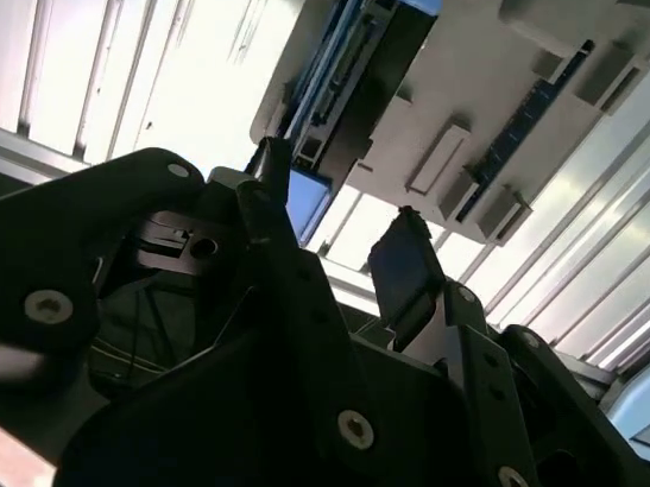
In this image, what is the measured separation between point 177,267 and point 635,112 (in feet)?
1.14

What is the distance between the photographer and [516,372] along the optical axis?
112mm

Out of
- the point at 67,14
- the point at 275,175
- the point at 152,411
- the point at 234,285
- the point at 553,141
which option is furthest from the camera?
the point at 553,141

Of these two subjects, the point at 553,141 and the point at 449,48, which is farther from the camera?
the point at 553,141

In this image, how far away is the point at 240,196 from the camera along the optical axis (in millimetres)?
108

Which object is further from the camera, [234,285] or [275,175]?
[275,175]

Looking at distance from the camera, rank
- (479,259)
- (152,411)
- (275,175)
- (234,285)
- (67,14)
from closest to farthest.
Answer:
(152,411)
(234,285)
(275,175)
(67,14)
(479,259)

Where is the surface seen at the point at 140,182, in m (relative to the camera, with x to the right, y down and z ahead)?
(-0.037, -0.012, 0.092)

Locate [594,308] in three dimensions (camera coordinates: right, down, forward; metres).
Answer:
(0.238, 0.057, 0.423)

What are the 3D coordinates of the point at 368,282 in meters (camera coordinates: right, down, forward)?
(0.037, 0.032, 0.404)

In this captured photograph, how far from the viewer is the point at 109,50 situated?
0.30 metres

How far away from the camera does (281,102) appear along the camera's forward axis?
306 mm

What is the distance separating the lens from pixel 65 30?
28.7 cm

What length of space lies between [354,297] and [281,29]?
0.23 meters

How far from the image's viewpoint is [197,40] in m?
0.29

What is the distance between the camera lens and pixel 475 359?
0.09m

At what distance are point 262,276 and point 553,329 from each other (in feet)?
1.37

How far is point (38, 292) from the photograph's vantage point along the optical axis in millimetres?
62

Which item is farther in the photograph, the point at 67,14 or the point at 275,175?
the point at 67,14

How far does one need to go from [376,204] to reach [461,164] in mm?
69

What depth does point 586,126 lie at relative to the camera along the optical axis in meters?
0.33

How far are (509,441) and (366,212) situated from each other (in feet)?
0.97

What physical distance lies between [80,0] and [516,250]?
14.21 inches
